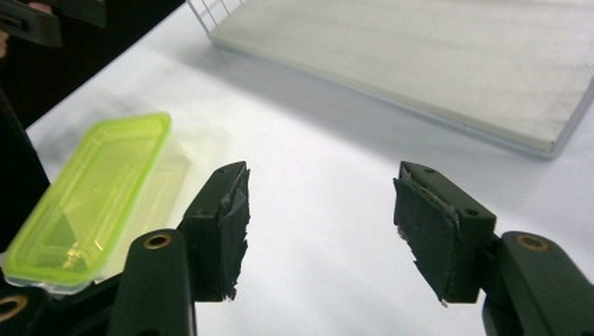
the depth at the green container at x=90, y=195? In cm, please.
24.9 cm.

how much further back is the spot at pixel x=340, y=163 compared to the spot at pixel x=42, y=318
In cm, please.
18.6 cm.

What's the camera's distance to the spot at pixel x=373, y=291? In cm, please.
18.2 cm.

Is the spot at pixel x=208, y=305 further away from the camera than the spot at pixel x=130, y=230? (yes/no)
No.

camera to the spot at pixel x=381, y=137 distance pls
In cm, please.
24.0 cm.

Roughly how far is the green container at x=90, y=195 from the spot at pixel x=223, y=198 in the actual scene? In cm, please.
22.8 cm.

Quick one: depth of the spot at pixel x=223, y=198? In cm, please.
7.9 cm.

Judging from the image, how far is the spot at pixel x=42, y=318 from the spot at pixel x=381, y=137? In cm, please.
22.3 cm.

